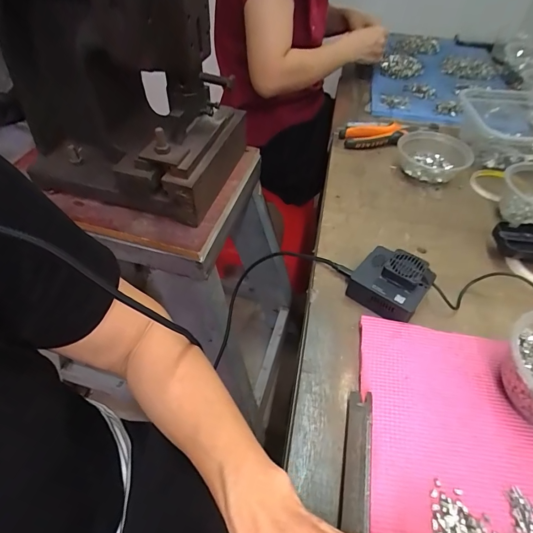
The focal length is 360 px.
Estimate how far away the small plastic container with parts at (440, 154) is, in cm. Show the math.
Endpoints: (397, 157), (474, 157)
Real span ≈ 12.7 cm
Span in pixels = 474 - 397 = 77 px
Distance = focal length × real span / span in pixels = 360 × 12.7 / 77 = 59.4 cm
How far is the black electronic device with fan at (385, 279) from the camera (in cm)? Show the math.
Endpoints: (360, 262), (422, 300)
Real span ≈ 8.3 cm
Span in pixels = √((422 - 360)² + (300 - 262)²) = 73 px
Distance = focal length × real span / span in pixels = 360 × 8.3 / 73 = 40.9 cm
